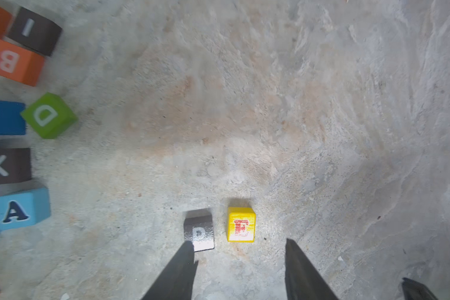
1. Which way could the yellow block at pixel (x=240, y=215) slide in the image and risk hitting the green block at pixel (x=48, y=115), right or left?
Left
2. Suppose a straight sweep across the picture passes the green block at pixel (x=48, y=115) and then the yellow block at pixel (x=240, y=215). Does it end on the left or right side?
Right
